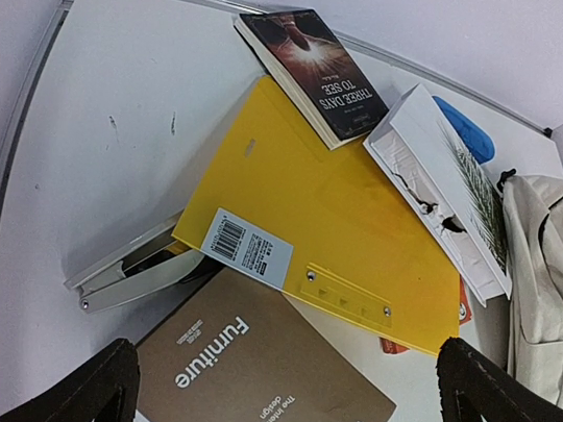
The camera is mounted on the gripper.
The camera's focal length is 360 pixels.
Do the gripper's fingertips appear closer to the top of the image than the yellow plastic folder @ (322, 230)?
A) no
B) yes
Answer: A)
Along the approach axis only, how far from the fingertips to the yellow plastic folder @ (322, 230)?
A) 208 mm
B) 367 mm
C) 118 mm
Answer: A)
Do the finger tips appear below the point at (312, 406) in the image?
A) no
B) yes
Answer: A)
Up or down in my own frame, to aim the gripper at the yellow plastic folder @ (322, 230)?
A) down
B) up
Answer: A)
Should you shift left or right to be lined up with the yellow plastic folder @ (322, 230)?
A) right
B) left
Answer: A)
